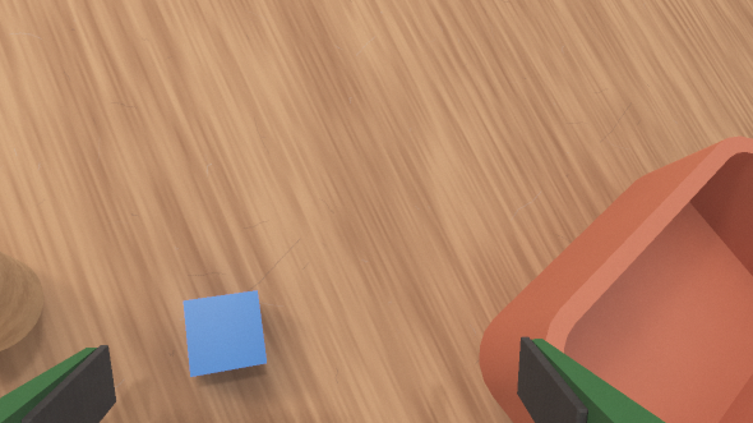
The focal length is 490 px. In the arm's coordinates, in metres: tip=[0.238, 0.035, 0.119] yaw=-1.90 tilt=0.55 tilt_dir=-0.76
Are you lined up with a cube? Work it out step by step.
Cube: at (223, 332)
Where the gripper would land: (285, 366)
Error right in the image ≈ -0.025 m
Error up in the image ≈ 0.012 m
Image right, in the arm's axes = (cos(yaw), sin(yaw)) = (cos(-1.90), sin(-1.90)) = (-0.323, -0.946)
Image up, in the arm's axes = (-sin(yaw), cos(yaw)) = (0.946, -0.323)
Move = error right · image right + error up · image up = -0.025 · (-0.323, -0.946) + 0.012 · (0.946, -0.323) = (0.019, 0.020) m
Target = tip + move = (0.238, 0.035) + (0.019, 0.020) = (0.257, 0.055) m
Length of the move = √(0.019² + 0.020²) = 0.028 m
Lined up (within 0.02 m)? 0.028 ≥ 0.02, so no
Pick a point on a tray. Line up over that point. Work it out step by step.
Tray: at (654, 309)
Where the gripper would land: (285, 366)
Error right in the image ≈ 0.181 m
Error up in the image ≈ 0.024 m
Image right, in the arm's axes = (cos(yaw), sin(yaw)) = (cos(-1.90), sin(-1.90)) = (-0.323, -0.946)
Image up, in the arm's axes = (-sin(yaw), cos(yaw)) = (0.946, -0.323)
Move = error right · image right + error up · image up = 0.181 · (-0.323, -0.946) + 0.024 · (0.946, -0.323) = (-0.036, -0.179) m
Target = tip + move = (0.238, 0.035) + (-0.036, -0.179) = (0.202, -0.144) m
Length of the move = √((-0.036)² + (-0.179)²) = 0.183 m
Lined up before the move (within 0.02 m)? 0.183 ≥ 0.02, so no
